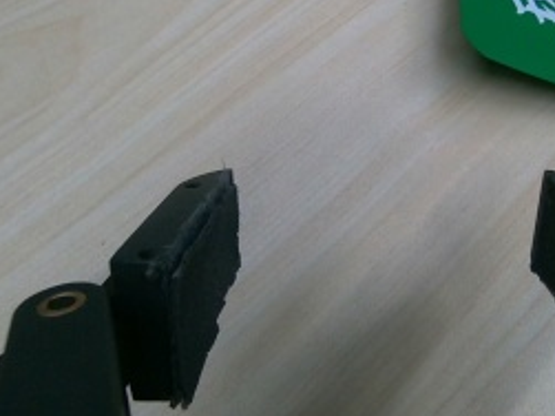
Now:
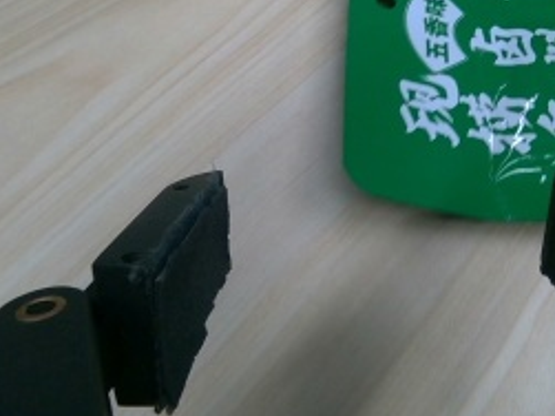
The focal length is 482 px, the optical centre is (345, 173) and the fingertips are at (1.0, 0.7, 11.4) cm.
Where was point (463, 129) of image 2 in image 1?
out of view
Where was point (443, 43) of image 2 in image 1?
out of view
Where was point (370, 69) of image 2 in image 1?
out of view
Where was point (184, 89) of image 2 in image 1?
out of view
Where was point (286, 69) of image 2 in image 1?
out of view
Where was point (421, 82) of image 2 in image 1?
out of view
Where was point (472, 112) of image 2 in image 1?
out of view
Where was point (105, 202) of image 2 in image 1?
[228, 67]
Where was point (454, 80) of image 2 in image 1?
out of view
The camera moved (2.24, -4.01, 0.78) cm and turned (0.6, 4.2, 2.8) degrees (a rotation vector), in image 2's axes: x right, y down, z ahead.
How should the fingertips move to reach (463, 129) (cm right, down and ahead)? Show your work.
Match in image 1: out of view, so can't triangulate
Depth ≈ 16.1 cm
Right of the camera = (x − centre x) × depth ÷ focal length = (463 − 345) × 16.1 ÷ 482 = 3.9 cm
Down from the camera = (y − centre y) × depth ÷ focal length = (129 − 173) × 16.1 ÷ 482 = -1.5 cm
Offset = (right, down, depth) − fingertips = (3.9, -1.5, 16.1) − (1.0, 0.7, 11.4) = (2.9, -2.2, 4.7) cm
Would closing now pinch that exact spot? no
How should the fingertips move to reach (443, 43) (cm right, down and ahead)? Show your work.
Match in image 1: out of view, so can't triangulate
Depth ≈ 17.8 cm
Right of the camera = (x − centre x) × depth ÷ focal length = (443 − 345) × 17.8 ÷ 482 = 3.6 cm
Down from the camera = (y − centre y) × depth ÷ focal length = (43 − 173) × 17.8 ÷ 482 = -4.8 cm
Offset = (right, down, depth) − fingertips = (3.6, -4.8, 17.8) − (1.0, 0.7, 11.4) = (2.6, -5.5, 6.4) cm
Would closing now pinch that exact spot? no
